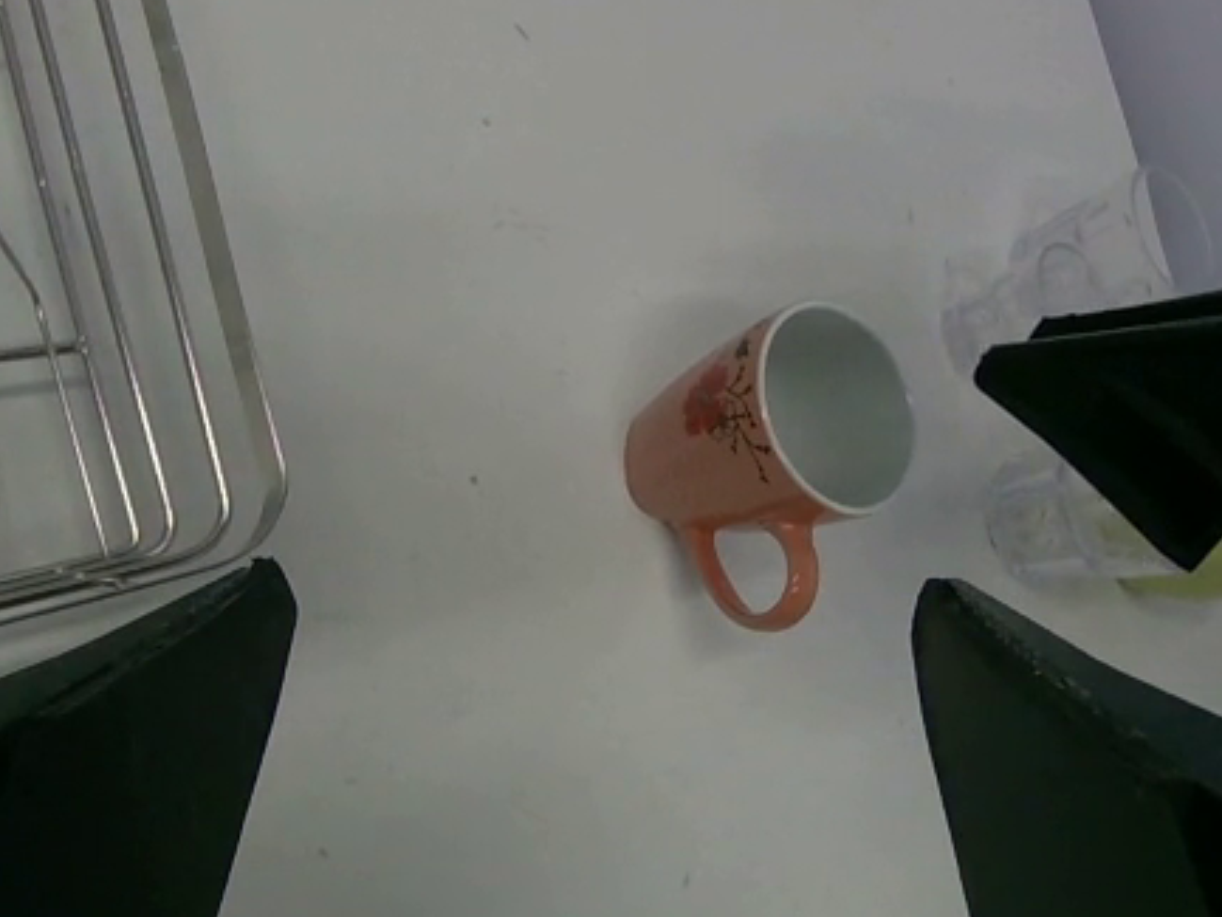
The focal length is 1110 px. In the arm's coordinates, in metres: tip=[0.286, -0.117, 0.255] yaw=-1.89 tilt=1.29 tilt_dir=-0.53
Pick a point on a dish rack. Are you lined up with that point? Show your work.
Dish rack: at (9, 421)
Where the gripper would land if lowered straight down: (160, 734)
Offset right in the image ≈ -0.058 m
Offset up in the image ≈ 0.088 m
Image right, in the arm's axes = (cos(yaw), sin(yaw)) = (cos(-1.89), sin(-1.89)) = (-0.314, -0.949)
Image up, in the arm's axes = (-sin(yaw), cos(yaw)) = (0.949, -0.314)
Move = offset right · image right + offset up · image up = -0.058 · (-0.314, -0.949) + 0.088 · (0.949, -0.314) = (0.102, 0.027) m
Target = tip + move = (0.286, -0.117) + (0.102, 0.027) = (0.388, -0.090) m
Length of the move = √(0.102² + 0.027²) = 0.106 m
Lined up (within 0.02 m)? 0.106 ≥ 0.02, so no
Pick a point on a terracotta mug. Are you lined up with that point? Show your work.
Terracotta mug: at (763, 458)
Where the gripper would land if lowered straight down: (160, 734)
Offset right in the image ≈ 0.162 m
Offset up in the image ≈ 0.098 m
Image right, in the arm's axes = (cos(yaw), sin(yaw)) = (cos(-1.89), sin(-1.89)) = (-0.314, -0.949)
Image up, in the arm's axes = (-sin(yaw), cos(yaw)) = (0.949, -0.314)
Move = offset right · image right + offset up · image up = 0.162 · (-0.314, -0.949) + 0.098 · (0.949, -0.314) = (0.042, -0.185) m
Target = tip + move = (0.286, -0.117) + (0.042, -0.185) = (0.328, -0.302) m
Length of the move = √(0.042² + (-0.185)²) = 0.190 m
Lined up (within 0.02 m)? 0.190 ≥ 0.02, so no
